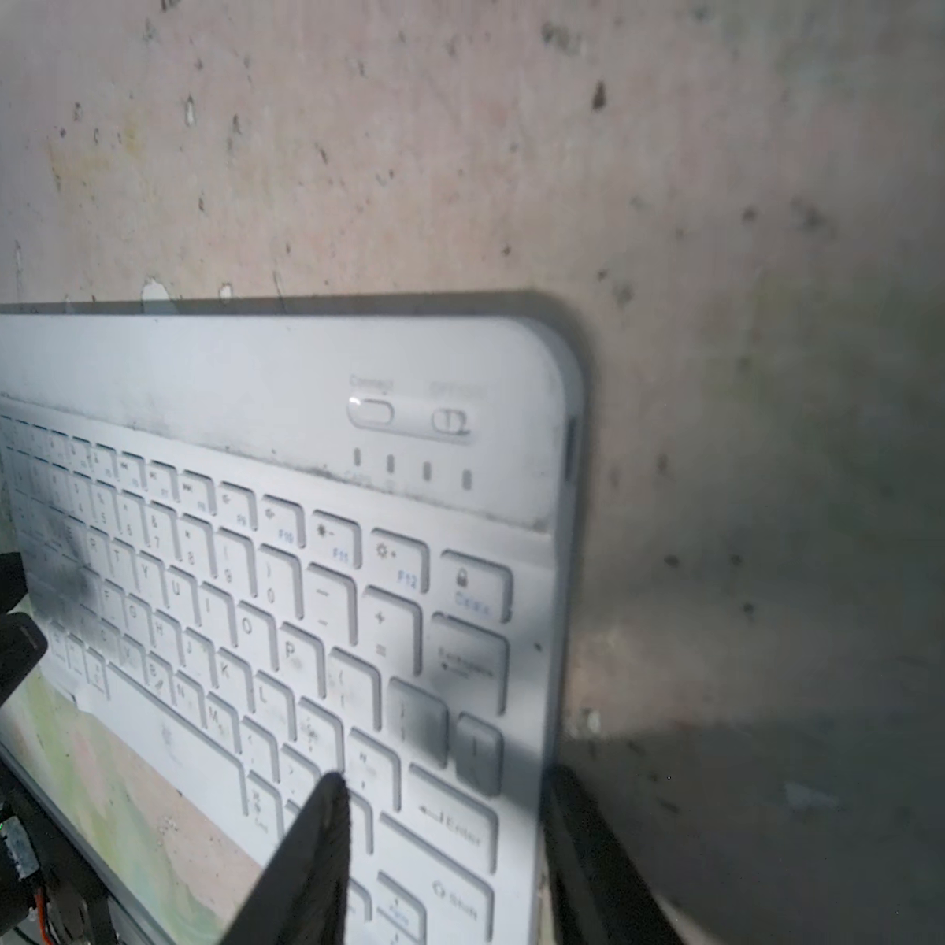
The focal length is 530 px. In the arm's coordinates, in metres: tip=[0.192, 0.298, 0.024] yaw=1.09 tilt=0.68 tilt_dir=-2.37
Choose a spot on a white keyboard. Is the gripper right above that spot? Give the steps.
White keyboard: pixel (290, 624)
Where the gripper would land: (457, 768)
Error right in the image ≈ -0.046 m
Error up in the image ≈ 0.013 m
Image right, in the arm's axes = (cos(yaw), sin(yaw)) = (cos(1.09), sin(1.09)) = (0.462, 0.887)
Image up, in the arm's axes = (-sin(yaw), cos(yaw)) = (-0.887, 0.462)
Move = error right × image right + error up × image up = -0.046 × (0.462, 0.887) + 0.013 × (-0.887, 0.462) = (-0.033, -0.035) m
Goal = tip + move = (0.192, 0.298) + (-0.033, -0.035) = (0.159, 0.263) m
Distance to move = √((-0.033)² + (-0.035)²) = 0.048 m
Lined up (within 0.02 m)? 0.048 ≥ 0.02, so no
